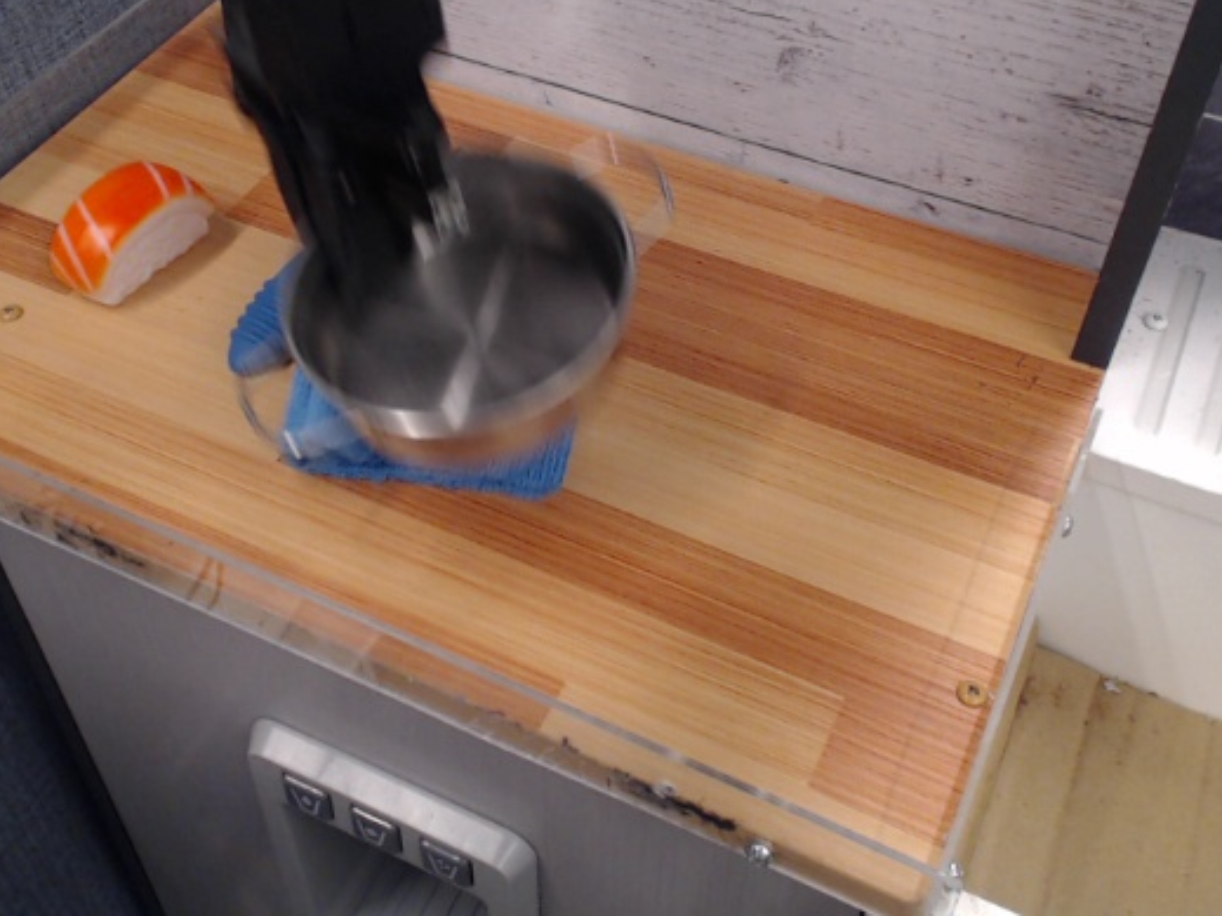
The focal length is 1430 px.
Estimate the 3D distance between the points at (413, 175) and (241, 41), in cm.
7.9
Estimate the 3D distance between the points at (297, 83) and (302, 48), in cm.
1.3
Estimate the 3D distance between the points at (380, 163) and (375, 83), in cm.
2.1
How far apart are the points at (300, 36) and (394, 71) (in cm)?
2.9
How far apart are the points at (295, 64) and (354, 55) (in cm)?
1.6
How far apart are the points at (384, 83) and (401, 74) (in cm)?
0.6
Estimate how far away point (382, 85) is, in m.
0.382
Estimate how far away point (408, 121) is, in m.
0.364
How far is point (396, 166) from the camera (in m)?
0.383
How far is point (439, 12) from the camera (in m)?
0.396
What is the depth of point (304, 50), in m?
0.372
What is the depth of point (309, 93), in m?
0.380
